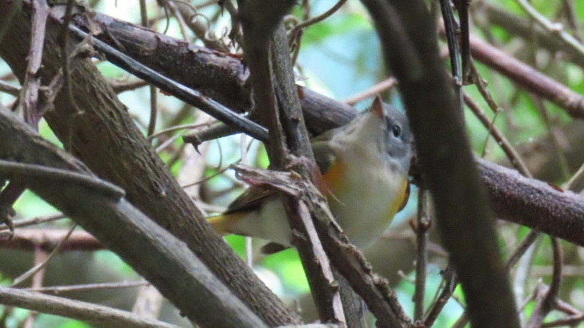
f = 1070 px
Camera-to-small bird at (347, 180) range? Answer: 47.3 centimeters
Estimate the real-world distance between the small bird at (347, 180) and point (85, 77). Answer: 16.7 centimeters
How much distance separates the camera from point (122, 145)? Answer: 33.8 centimeters
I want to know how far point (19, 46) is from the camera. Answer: 33.8 centimeters
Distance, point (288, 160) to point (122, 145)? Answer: 5.3 centimeters
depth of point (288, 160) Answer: 34.5 centimeters
